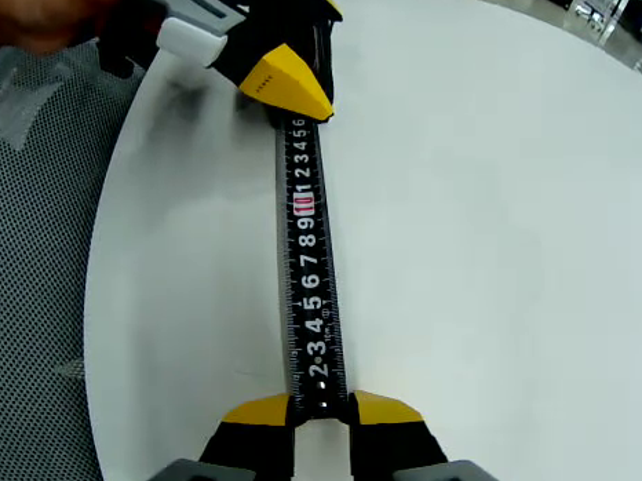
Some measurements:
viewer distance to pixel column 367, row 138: 7.0 in
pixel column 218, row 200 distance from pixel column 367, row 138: 3.9 in
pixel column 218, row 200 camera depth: 6.5 in
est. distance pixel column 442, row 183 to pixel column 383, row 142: 1.8 in
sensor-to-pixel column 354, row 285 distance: 5.7 in
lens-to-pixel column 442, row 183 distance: 6.4 in
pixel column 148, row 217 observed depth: 6.5 in
